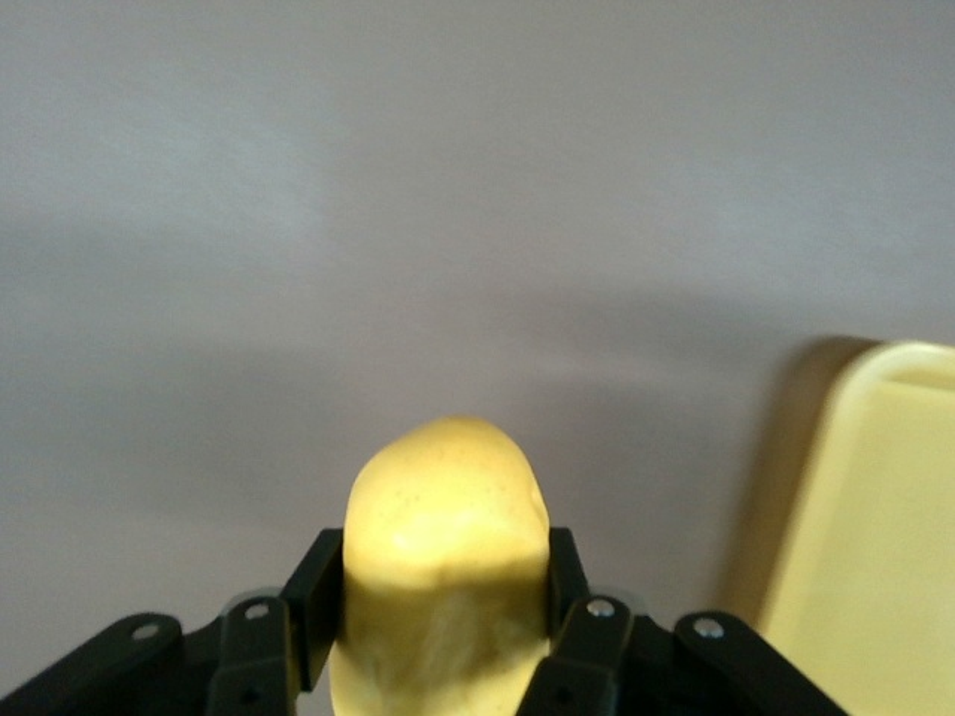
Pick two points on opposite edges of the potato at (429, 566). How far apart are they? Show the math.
Physical span ~ 4.7 cm
Edges: (342, 566), (549, 566)
Span in the image = 549 - 342 = 207 px
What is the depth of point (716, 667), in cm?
9.7
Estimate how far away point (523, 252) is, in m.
0.28
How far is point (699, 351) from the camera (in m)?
0.29
